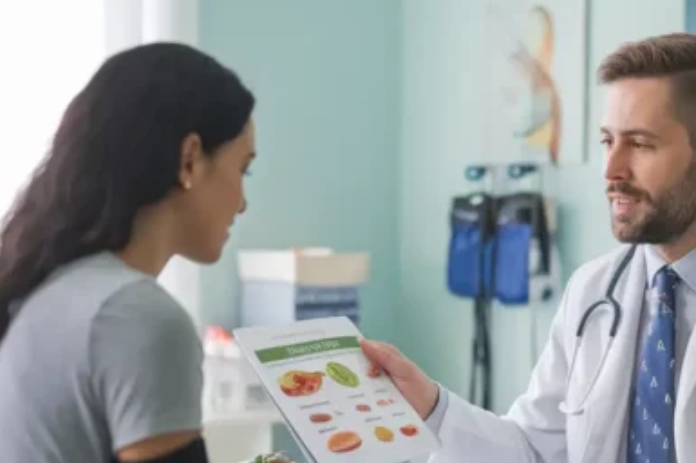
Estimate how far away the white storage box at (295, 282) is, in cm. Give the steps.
Opposite edges: (239, 277), (367, 277)
Actual size ≈ 31.8 cm
Apparent size = 367 - 239 = 128 px
Focal length ≈ 1560 px
Distance = focal length × actual size / apparent size = 1560 × 31.8 / 128 = 387.6 cm
